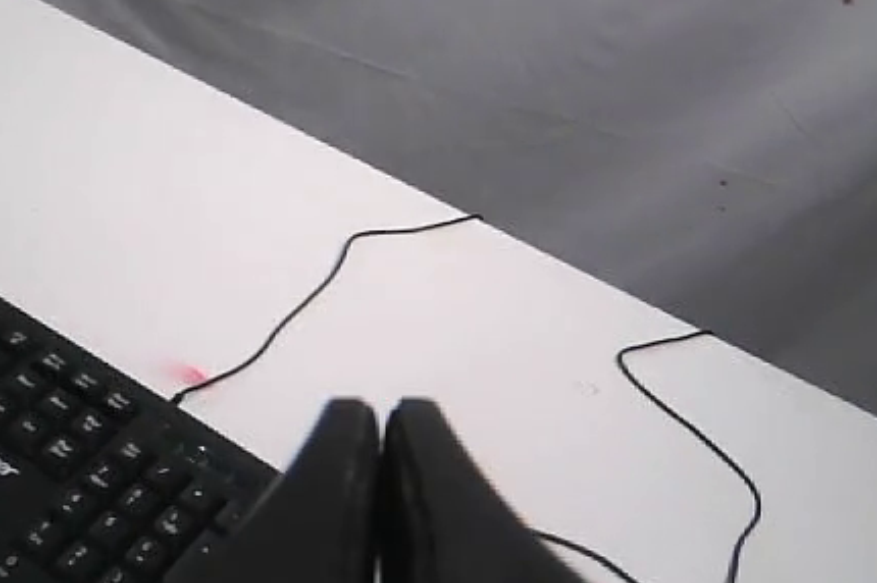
Prompt: Quick one: is the keyboard at [35, 498] leftward of the tool tip?
a. Yes
b. No
Response: a

Prompt: How far ahead of your fingertips is the keyboard at [35, 498], counting only the way the gripper faces?
a. 265 mm
b. 163 mm
Response: a

